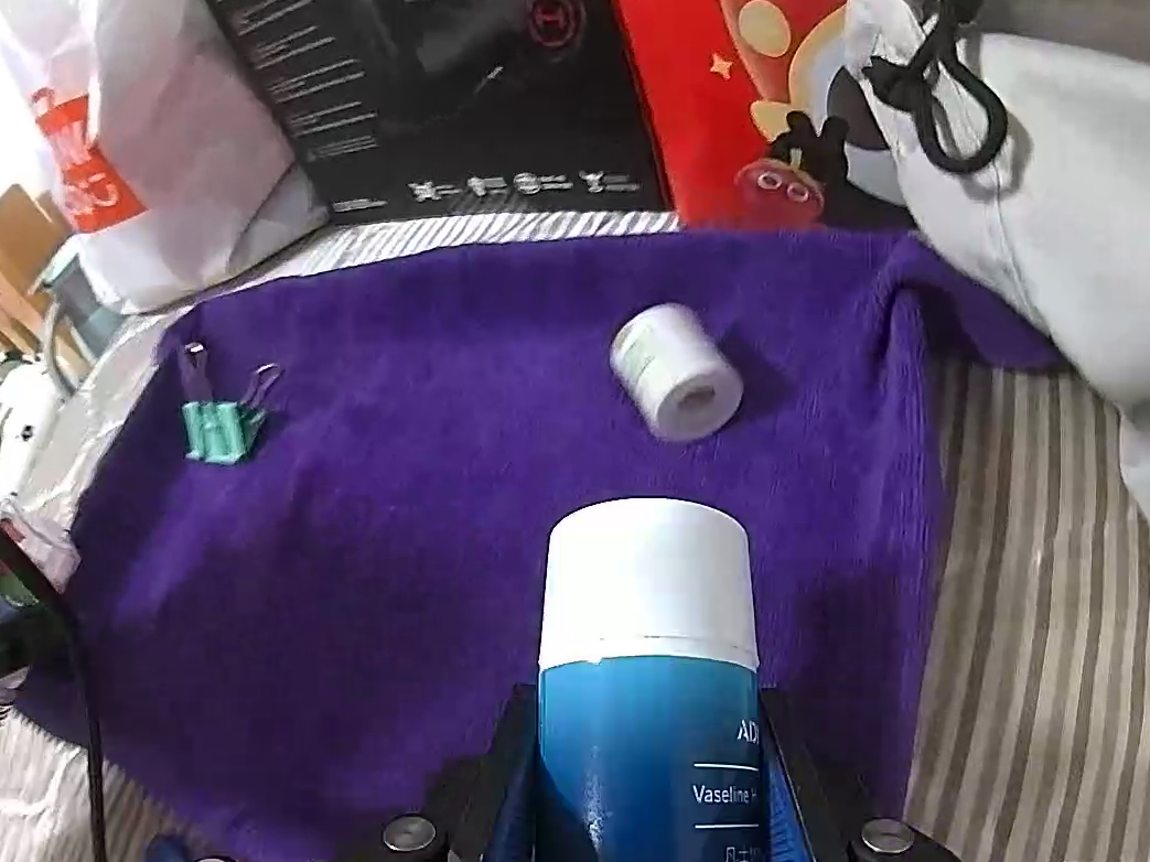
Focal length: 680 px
<question>How long is the white roll seen at column 680, row 381, measured along its longest visible side? Roughly is fine.</question>
<answer>~4 centimetres</answer>
<question>Quick check: width of the white roll seen at column 680, row 381? Roughly is fine.</question>
<answer>~3 centimetres</answer>
<question>Give the depth of the blue-and-white Vaseline tube seen at column 649, row 760 relative to the camera. Roughly is fine.</question>
<answer>~9 centimetres</answer>
<question>Which has the lower depth value, the white roll seen at column 680, row 381 or the black box seen at column 399, row 33?</question>
<answer>the white roll</answer>
